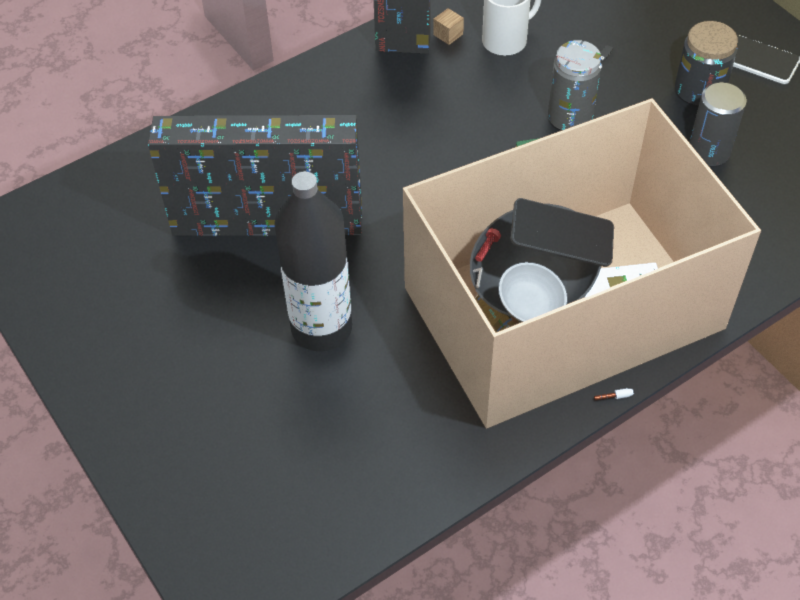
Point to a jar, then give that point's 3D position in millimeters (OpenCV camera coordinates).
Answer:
(705, 59), at (476, -375, 1890)

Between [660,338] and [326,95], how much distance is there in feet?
2.320

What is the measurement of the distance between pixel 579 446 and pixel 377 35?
0.807 metres

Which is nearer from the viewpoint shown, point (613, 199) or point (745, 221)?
point (745, 221)

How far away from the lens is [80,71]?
323.6 centimetres

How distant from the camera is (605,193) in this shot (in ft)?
5.901

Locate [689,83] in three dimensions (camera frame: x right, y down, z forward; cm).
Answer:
(46.3, -34.6, 193.8)

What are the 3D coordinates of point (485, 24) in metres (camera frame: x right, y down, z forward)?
(0.143, -0.459, 2.021)

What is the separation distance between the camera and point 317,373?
5.516 feet

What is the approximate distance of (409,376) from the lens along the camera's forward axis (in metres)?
1.676

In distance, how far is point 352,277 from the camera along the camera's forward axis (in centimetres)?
177.8

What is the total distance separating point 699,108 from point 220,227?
744mm

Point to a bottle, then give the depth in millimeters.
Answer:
(314, 266), 1544 millimeters

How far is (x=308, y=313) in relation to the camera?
64.15 inches

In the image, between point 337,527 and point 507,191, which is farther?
point 507,191

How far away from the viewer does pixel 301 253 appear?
4.996 ft

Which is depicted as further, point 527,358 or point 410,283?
point 410,283

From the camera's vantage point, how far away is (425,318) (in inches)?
67.66

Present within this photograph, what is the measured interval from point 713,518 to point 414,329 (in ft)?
3.391
